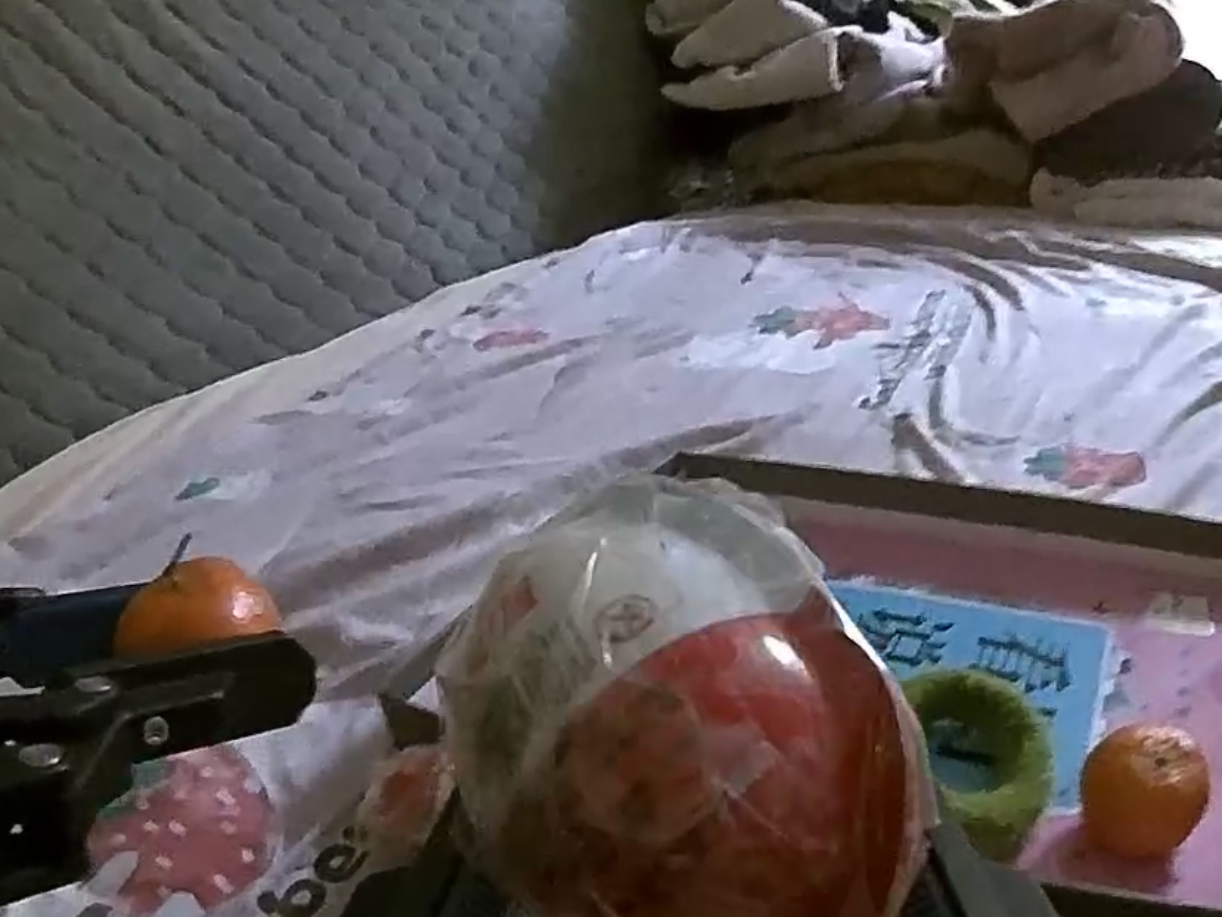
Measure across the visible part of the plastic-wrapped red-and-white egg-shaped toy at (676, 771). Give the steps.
True size: about 4.5 cm
Endpoints: (536, 914), (840, 605)
Size in the image = sqrt((840 - 536)^2 + (914 - 605)^2) = 433 px
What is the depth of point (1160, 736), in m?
0.23
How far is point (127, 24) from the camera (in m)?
0.65
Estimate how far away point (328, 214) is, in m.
0.90
